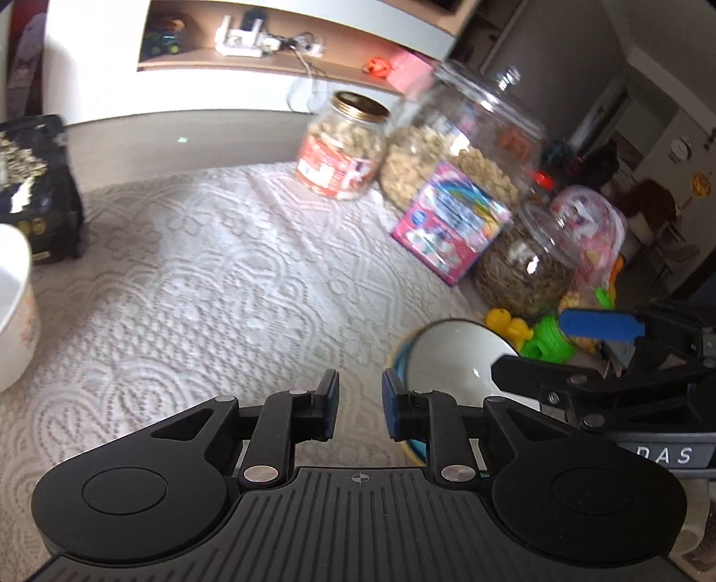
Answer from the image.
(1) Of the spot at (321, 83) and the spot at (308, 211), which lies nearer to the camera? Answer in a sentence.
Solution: Of the spot at (321, 83) and the spot at (308, 211), the one in front from the camera's view is the spot at (308, 211).
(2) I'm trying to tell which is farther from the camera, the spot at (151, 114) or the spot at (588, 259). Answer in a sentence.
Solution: Comparing how far the spot at (151, 114) and the spot at (588, 259) are from the camera, the farther is the spot at (151, 114).
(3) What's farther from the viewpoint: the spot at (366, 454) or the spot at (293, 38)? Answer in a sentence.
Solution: When the spot at (366, 454) and the spot at (293, 38) are compared by camera distance, the farther is the spot at (293, 38).
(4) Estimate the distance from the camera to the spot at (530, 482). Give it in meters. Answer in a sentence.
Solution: The camera sees the spot at (530, 482) at a depth of 0.053 meters.
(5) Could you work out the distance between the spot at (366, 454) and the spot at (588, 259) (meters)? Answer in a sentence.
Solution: The 3D distance between the spot at (366, 454) and the spot at (588, 259) comes to 0.442 meters.
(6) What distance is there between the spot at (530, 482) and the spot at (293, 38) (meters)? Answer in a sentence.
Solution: distance from the spot at (530, 482) to the spot at (293, 38) is roughly 2.105 meters
